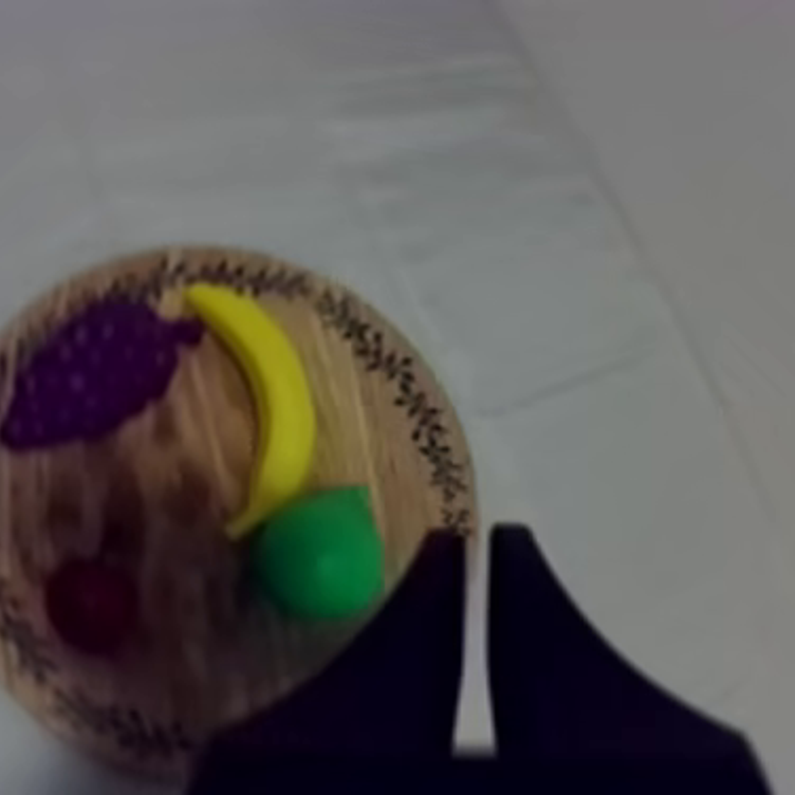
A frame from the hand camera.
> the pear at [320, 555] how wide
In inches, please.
Approximately 2.5 inches
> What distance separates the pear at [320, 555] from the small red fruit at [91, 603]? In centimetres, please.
Approximately 11.6 centimetres
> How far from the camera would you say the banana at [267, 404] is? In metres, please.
Approximately 0.426 metres
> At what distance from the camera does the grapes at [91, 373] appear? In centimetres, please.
Approximately 37.2 centimetres
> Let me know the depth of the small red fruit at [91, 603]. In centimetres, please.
Approximately 34.4 centimetres
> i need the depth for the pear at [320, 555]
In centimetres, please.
Approximately 38.6 centimetres
